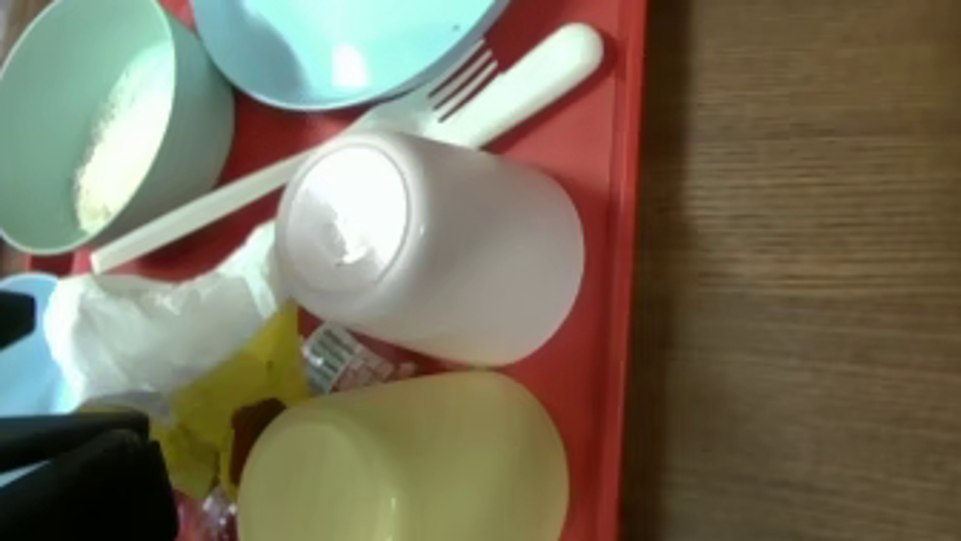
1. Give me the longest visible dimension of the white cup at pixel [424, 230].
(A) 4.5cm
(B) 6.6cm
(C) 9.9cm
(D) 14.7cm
C
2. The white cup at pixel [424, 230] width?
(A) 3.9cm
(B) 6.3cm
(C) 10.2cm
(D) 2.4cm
B
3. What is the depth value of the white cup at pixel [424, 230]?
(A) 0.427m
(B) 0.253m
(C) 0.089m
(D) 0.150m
B
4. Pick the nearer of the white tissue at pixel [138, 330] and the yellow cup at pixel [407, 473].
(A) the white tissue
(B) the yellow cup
B
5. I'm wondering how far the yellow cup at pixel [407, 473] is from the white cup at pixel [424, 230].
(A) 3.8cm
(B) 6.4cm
B
